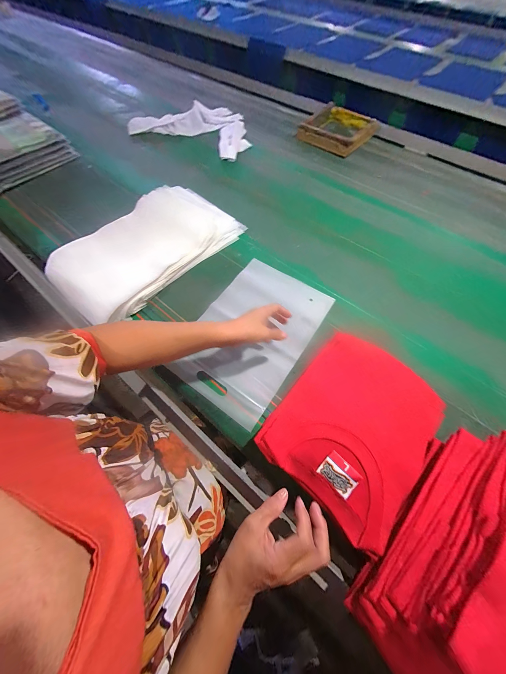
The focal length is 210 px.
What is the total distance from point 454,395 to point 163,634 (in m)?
0.58

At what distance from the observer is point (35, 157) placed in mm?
767

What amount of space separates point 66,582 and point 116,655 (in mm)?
66

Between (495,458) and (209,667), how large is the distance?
1.393 ft

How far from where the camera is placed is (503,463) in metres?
0.29

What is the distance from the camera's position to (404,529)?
0.29m

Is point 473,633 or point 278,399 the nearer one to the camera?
point 473,633

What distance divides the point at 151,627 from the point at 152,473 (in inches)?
5.09

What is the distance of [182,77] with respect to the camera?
1131mm

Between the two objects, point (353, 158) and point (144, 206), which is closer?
point (144, 206)

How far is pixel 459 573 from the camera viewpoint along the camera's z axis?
22.1cm

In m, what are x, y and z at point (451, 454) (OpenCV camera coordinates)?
(0.305, 0.181, 0.330)

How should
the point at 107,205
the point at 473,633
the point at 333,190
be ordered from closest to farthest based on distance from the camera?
the point at 473,633 < the point at 333,190 < the point at 107,205

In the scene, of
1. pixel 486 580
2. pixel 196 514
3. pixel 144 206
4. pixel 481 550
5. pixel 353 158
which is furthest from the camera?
pixel 353 158

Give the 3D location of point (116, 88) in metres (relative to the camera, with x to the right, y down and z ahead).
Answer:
(-0.653, -1.191, 1.025)

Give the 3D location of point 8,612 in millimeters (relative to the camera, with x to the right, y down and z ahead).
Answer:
(-147, 165, 128)

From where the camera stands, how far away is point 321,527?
0.25 meters

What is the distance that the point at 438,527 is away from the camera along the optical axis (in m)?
0.27

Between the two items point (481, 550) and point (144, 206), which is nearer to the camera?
point (481, 550)

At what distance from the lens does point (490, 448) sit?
310 mm

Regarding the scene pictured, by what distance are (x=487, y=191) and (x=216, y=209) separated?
3.124 ft

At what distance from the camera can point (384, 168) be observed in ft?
2.62

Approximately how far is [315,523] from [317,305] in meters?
0.42
